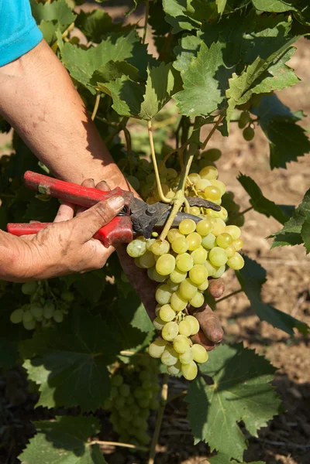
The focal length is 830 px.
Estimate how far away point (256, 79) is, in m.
0.741
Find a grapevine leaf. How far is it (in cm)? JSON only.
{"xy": [232, 399], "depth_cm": 97.9}
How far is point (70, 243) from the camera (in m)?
0.769
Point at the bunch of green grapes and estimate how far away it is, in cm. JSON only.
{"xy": [187, 271], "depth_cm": 76.8}
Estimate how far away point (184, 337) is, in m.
0.762
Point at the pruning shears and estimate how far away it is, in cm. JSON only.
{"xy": [120, 223], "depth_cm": 78.9}
